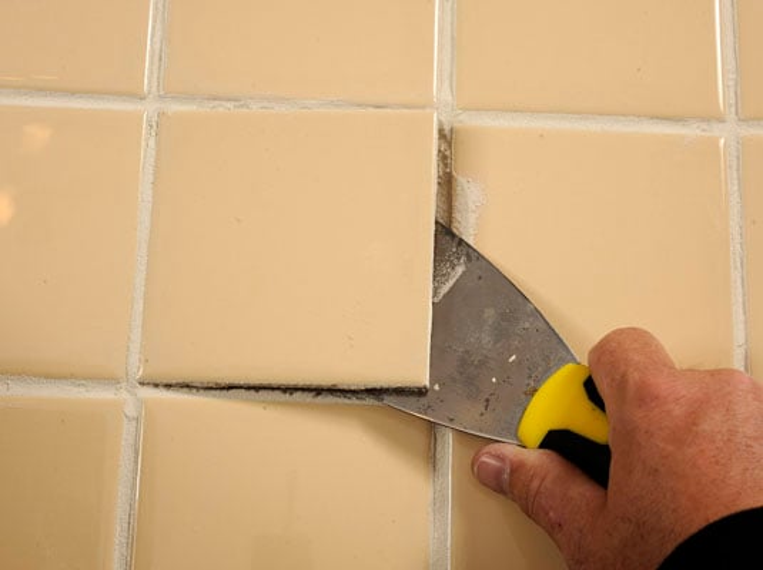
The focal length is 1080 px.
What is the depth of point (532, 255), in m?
0.406
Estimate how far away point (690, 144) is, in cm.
41.1
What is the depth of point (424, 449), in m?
0.398
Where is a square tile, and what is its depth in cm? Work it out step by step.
Pixel: (291, 248)
Edges: (146, 319), (434, 177)
Span in the image = sqrt((434 - 146)**2 + (319 - 177)**2) = 321 px
True span ~ 11.9 cm
Distance = focal length * true span / span in the image = 1080 * 11.9 / 321 = 40.0 cm
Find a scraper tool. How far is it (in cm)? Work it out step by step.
Pixel: (505, 365)
Edges: (437, 225), (602, 485)
Span in the image = sqrt((602 - 437)**2 + (485 - 225)**2) = 308 px
True span ~ 11.4 cm
Distance = focal length * true span / span in the image = 1080 * 11.4 / 308 = 40.0 cm
